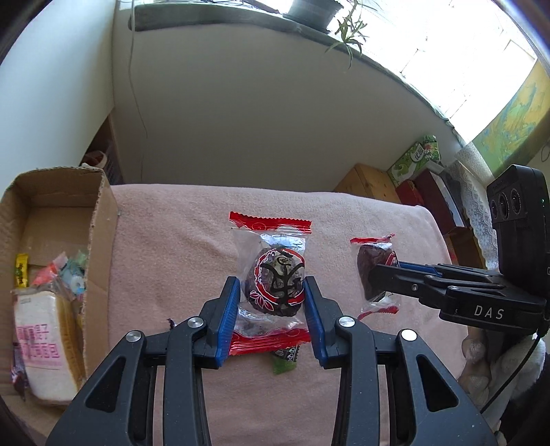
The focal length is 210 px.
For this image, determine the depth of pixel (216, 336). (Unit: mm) roughly 72 millimeters
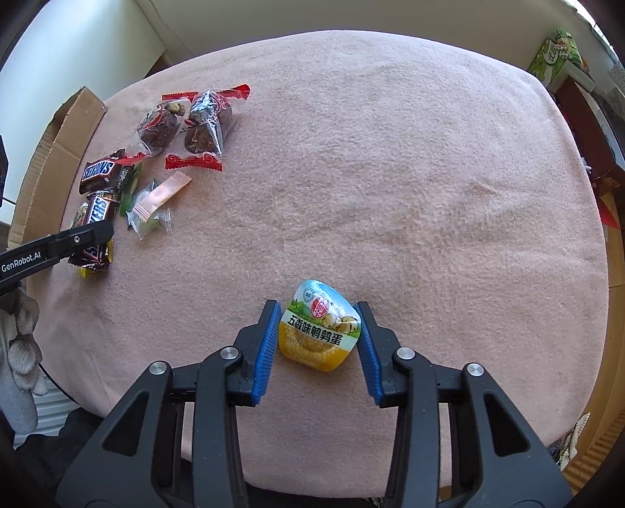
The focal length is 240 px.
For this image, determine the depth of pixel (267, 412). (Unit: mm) roughly 115 millimeters
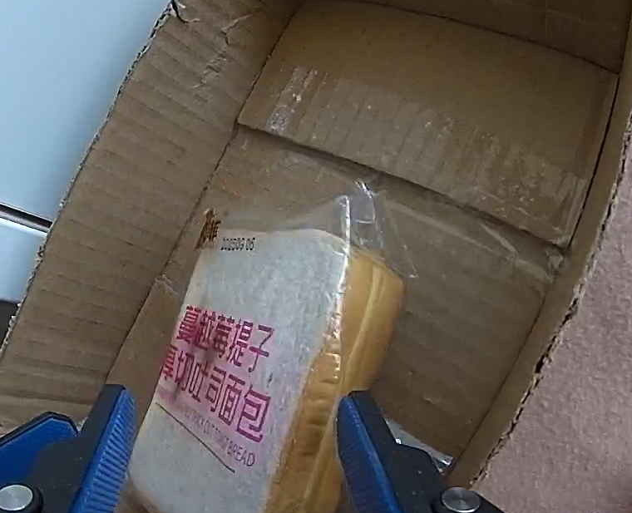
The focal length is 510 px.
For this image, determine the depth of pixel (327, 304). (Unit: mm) roughly 144 millimeters
